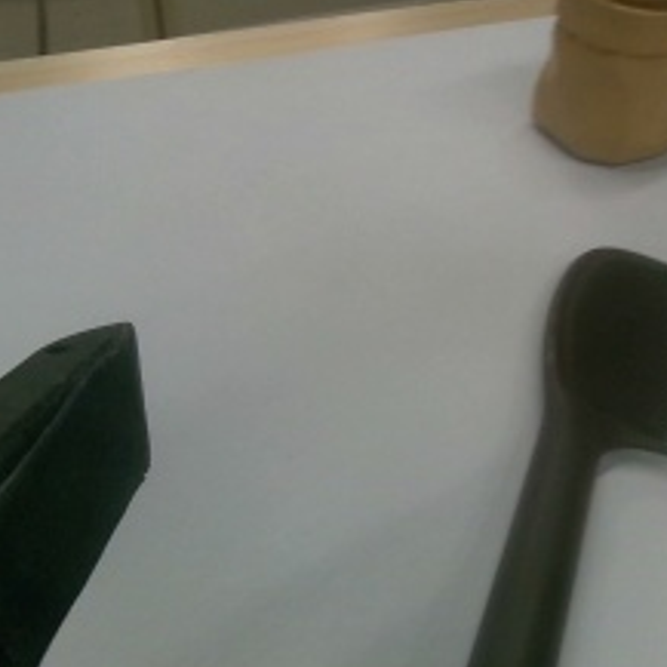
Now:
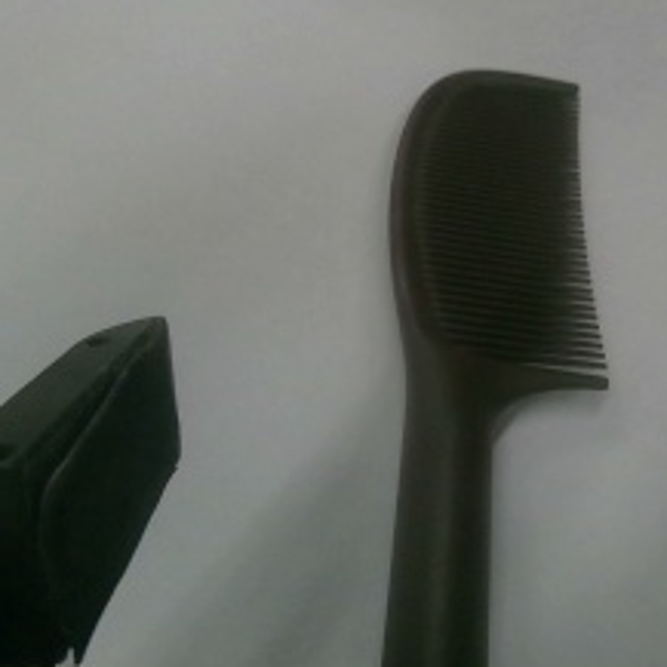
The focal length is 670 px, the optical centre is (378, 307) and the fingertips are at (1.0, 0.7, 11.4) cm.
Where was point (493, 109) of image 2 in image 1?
[632, 275]
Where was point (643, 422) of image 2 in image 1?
out of view
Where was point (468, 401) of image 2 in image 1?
[584, 438]
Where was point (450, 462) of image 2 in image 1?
[563, 473]
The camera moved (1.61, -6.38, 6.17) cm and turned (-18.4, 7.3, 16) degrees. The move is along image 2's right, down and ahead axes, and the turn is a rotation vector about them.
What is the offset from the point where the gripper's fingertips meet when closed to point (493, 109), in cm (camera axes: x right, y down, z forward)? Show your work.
In image 1: (632, 275)
Lens distortion: small
With the camera's turn undone = (632, 275) rotated by (18.4, -7.3, -16) degrees = (506, -6)
Disparity in y = -6 - 109 = -115 px
Pixels from centre = -6 - 307 = -313 px
Depth = (focal length × move down - pixels from centre × move ahead) / disparity = (670 × (-6.38) - (-313) × 6.17) / (-115) = (-4274.6 - (-1931.21)) / (-115) = -2343.39 / (-115) = 20.4 cm
Right of the camera = (x - centre x) × depth / focal length = (493 - 378) × 20.4 / 670 = 3.5 cm
Down from the camera = (y - centre y) × depth / focal length = (109 - 307) × 20.4 / 670 = -6.0 cm
Offset = (right, down, depth) - fingertips = (3.5, -6.0, 20.4) - (1.0, 0.7, 11.4) = (2.5, -6.7, 9.0) cm
Between the fingers? no
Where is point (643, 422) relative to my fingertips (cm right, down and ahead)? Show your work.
In image 1: out of view, so can't triangulate
Depth by eye ≈ 15.8 cm
Right of the camera = (x - centre x) × depth / focal length = (643 - 378) × 15.8 / 670 = 6.2 cm
Down from the camera = (y - centre y) × depth / focal length = (422 - 307) × 15.8 / 670 = 2.7 cm
Offset = (right, down, depth) - fingertips = (6.2, 2.7, 15.8) - (1.0, 0.7, 11.4) = (5.2, 2.0, 4.4) cm
Between the fingers? no
